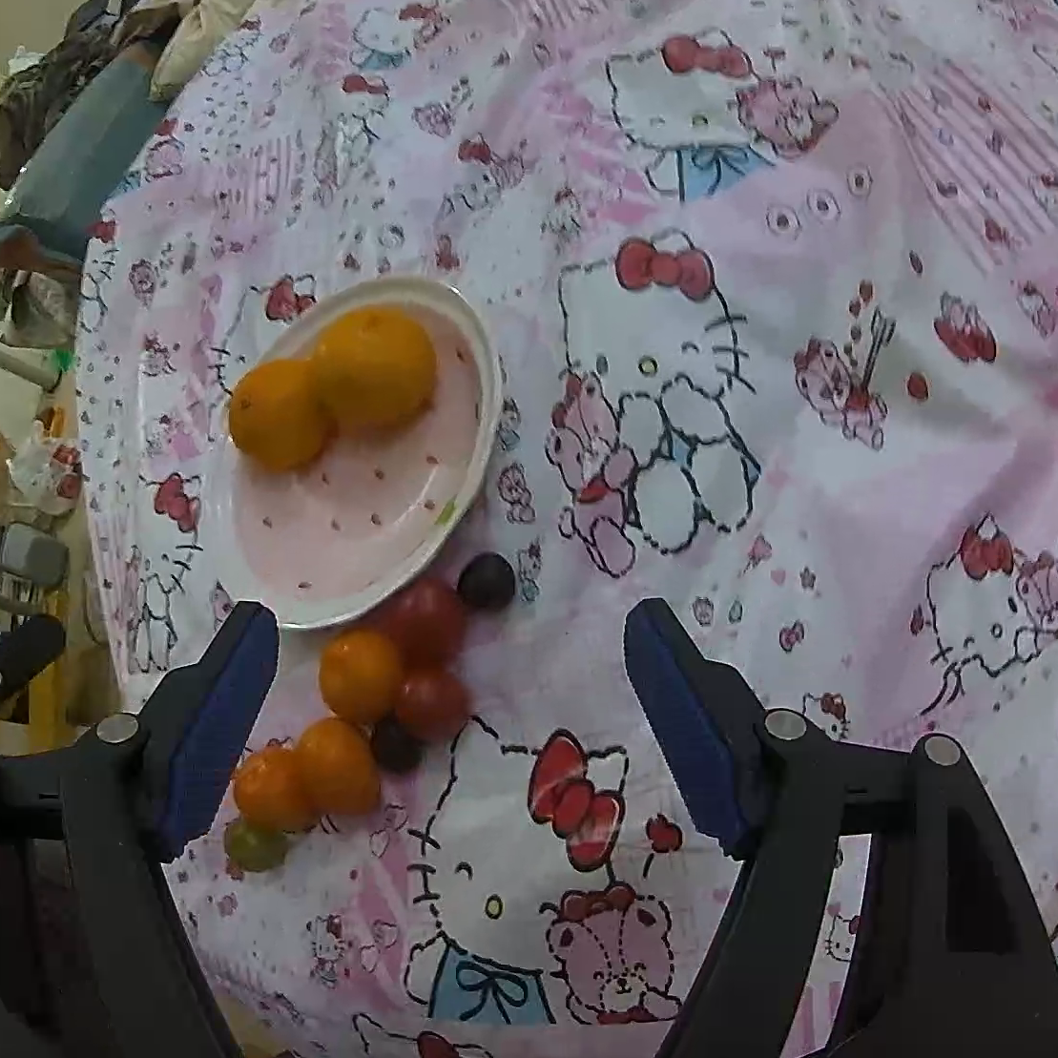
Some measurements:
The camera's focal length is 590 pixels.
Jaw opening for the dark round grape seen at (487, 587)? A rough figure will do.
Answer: 23 millimetres.
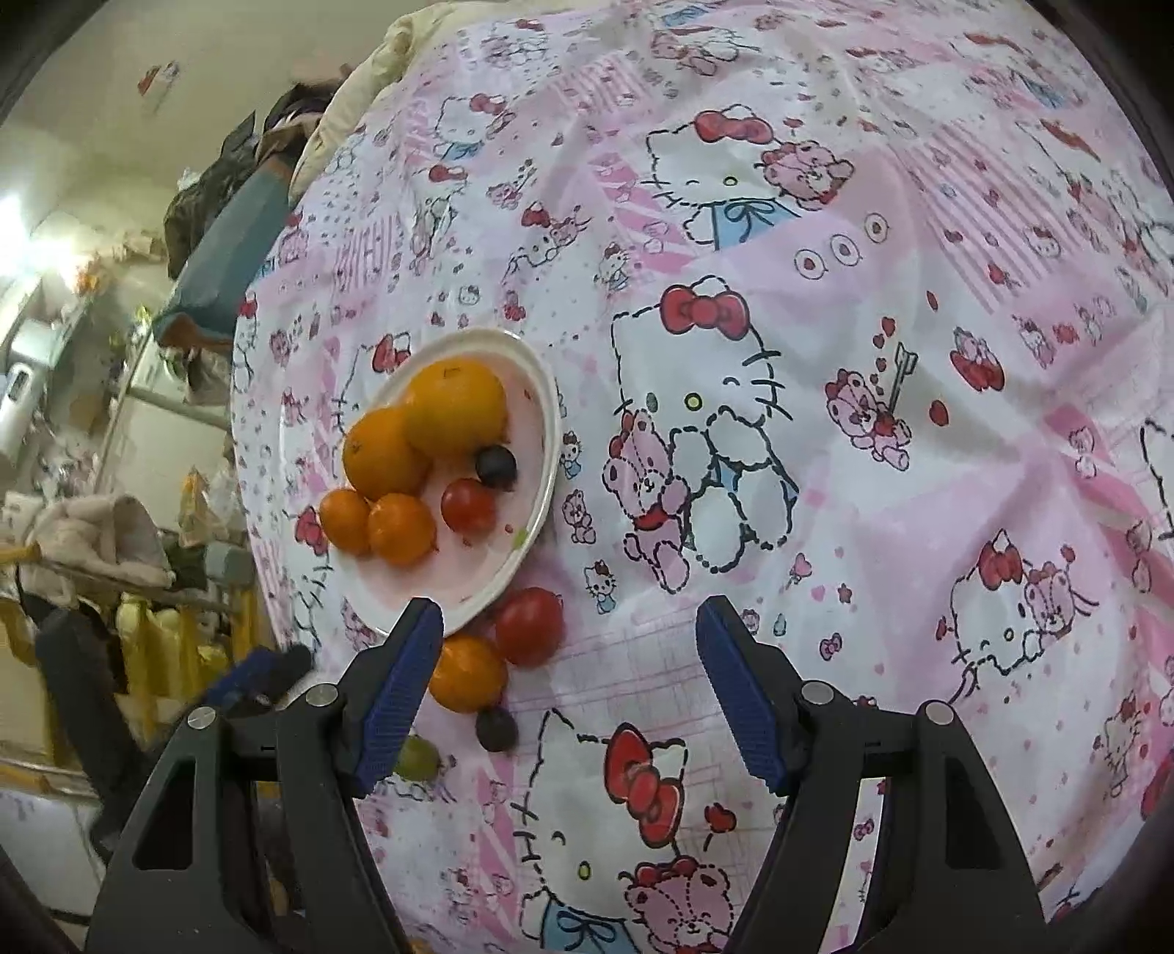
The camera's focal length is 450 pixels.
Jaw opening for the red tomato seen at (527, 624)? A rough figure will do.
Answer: 32 millimetres.
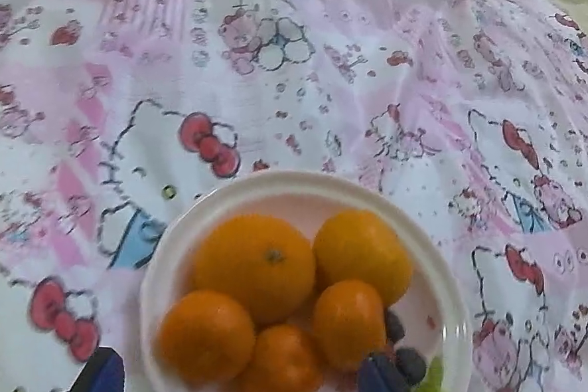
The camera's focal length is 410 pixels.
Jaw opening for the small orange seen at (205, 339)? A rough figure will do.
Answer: 44 millimetres.
